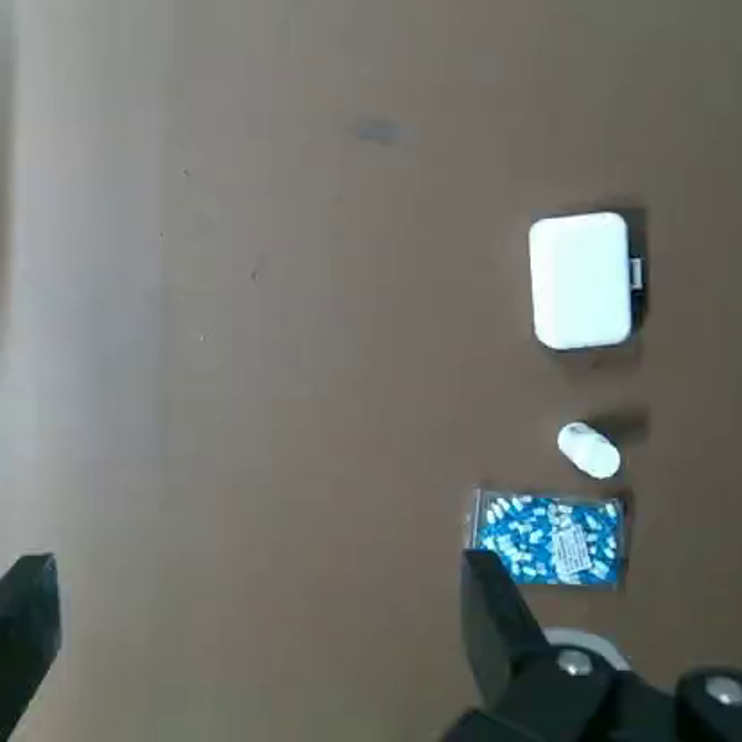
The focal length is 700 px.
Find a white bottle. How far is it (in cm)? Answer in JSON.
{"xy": [590, 450], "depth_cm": 56.8}
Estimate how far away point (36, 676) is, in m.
0.126
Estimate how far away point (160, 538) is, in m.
0.620
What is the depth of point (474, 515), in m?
0.617
